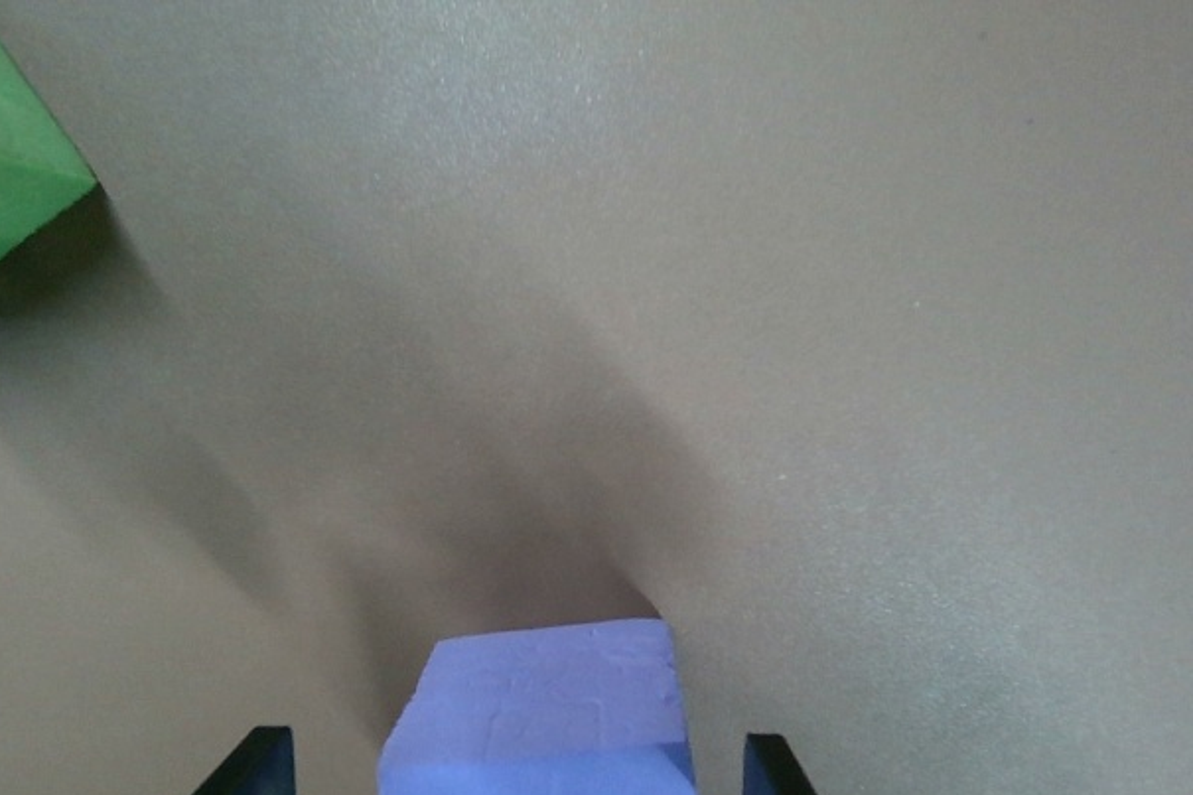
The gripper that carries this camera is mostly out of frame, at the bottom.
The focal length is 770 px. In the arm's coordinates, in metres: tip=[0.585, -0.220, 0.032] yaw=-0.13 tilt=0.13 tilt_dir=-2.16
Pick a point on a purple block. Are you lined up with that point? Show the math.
Purple block: at (545, 792)
Spot straight below the gripper: (520, 771)
Error right in the image ≈ 0.008 m
Error up in the image ≈ 0.011 m (measured parallel to the ground, though from here the point appears below the landing spot)
Image right, in the arm's axes = (cos(yaw), sin(yaw)) = (cos(-0.13), sin(-0.13)) = (0.992, -0.130)
Image up, in the arm's axes = (-sin(yaw), cos(yaw)) = (0.130, 0.992)
Move = error right * image right + error up * image up = 0.008 * (0.992, -0.130) + 0.011 * (0.130, 0.992) = (0.009, 0.010) m
Target = tip + move = (0.585, -0.220) + (0.009, 0.010) = (0.594, -0.210) m
Distance to move = sqrt(0.009^2 + 0.010^2) = 0.013 m
Lined up (within 0.02 m)? 0.013 < 0.02, so yes
